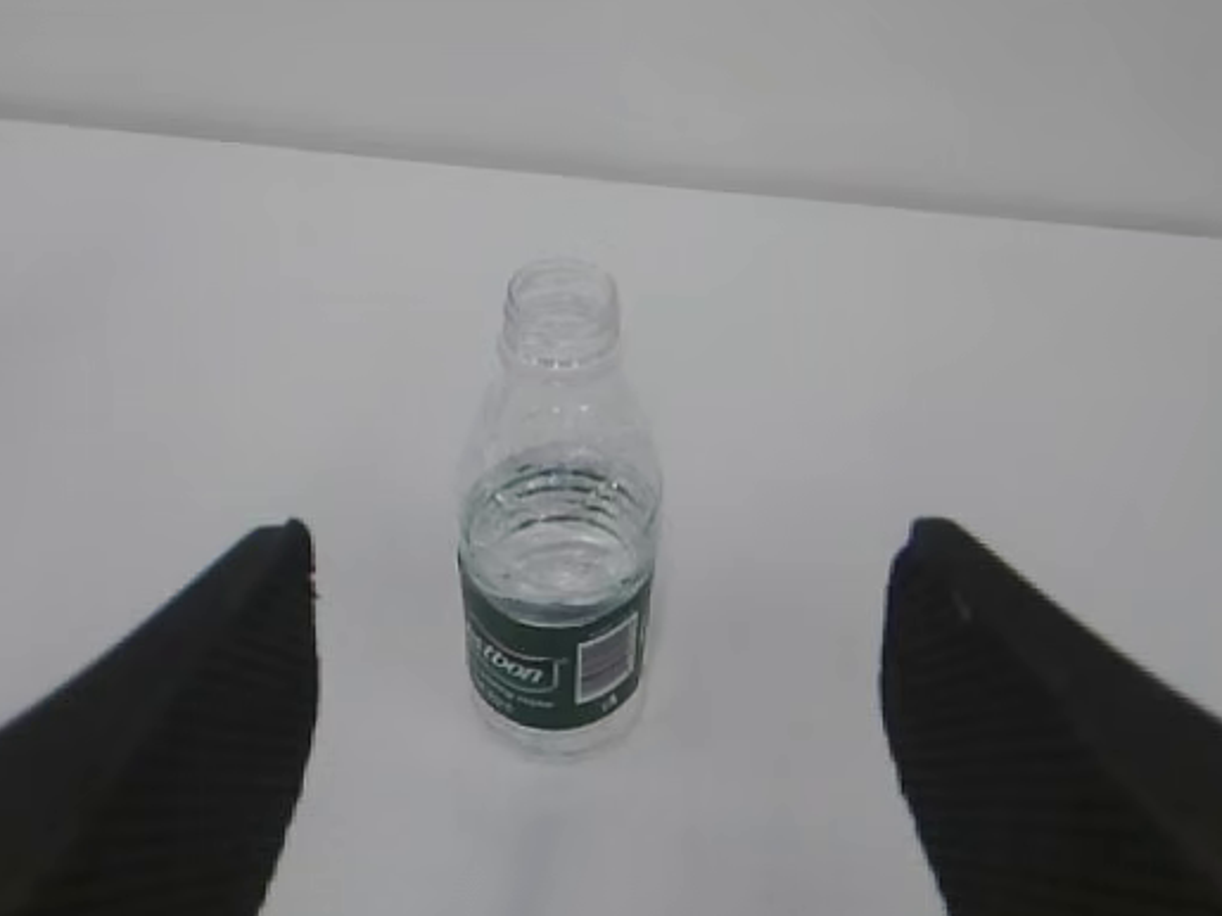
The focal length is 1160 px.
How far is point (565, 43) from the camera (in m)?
0.621
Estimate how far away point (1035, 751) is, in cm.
8.6
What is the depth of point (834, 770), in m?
0.378
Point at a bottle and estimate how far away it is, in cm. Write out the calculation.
Position in the image: (561, 478)
Edges: (460, 505), (657, 512)
Span in pixels = √((657 - 460)² + (512 - 505)²) = 197 px
Actual span ≈ 5.6 cm
Distance = focal length × actual span / span in pixels = 1160 × 5.6 / 197 = 33.0 cm
